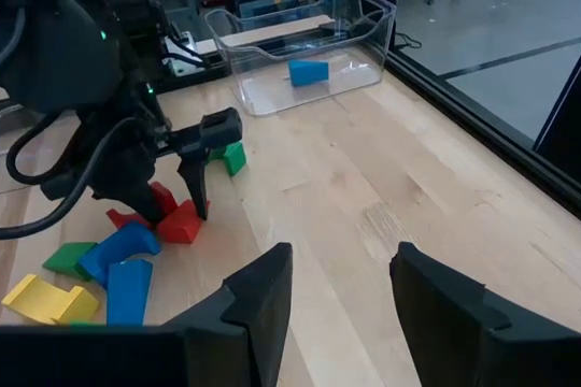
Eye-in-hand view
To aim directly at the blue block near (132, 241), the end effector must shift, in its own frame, down.
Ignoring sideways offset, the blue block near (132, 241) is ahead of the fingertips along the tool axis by 195 mm.
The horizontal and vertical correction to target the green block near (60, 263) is 247 mm to the left and 118 mm down.
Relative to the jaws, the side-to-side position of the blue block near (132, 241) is 182 mm to the left.
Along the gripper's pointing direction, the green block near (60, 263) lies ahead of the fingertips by 184 mm.
